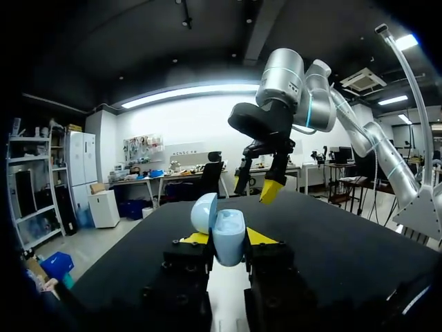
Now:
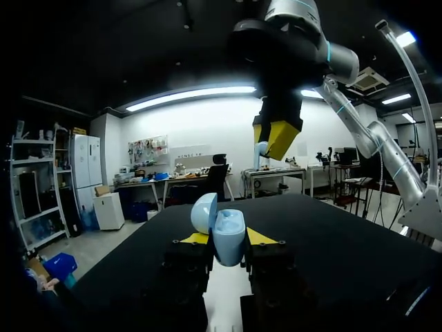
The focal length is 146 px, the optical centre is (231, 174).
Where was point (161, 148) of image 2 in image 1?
[157, 145]
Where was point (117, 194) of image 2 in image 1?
[112, 191]
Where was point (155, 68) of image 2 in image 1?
[151, 64]
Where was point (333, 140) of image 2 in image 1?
[329, 139]
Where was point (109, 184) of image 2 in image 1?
[104, 181]
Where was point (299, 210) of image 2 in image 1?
[295, 207]
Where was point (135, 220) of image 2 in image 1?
[130, 218]
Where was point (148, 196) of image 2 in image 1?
[143, 194]
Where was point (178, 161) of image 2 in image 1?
[173, 158]
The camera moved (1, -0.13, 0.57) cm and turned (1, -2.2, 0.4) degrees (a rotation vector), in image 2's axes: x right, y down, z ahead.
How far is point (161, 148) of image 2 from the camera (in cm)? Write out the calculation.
Match in image 1: (157, 145)
Lens distortion: too large to triangulate
Depth by eye ≈ 302.1 cm
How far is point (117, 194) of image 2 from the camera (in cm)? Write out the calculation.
Match in image 1: (112, 191)
Lens distortion: too large to triangulate
Depth by eye ≈ 203.9 cm
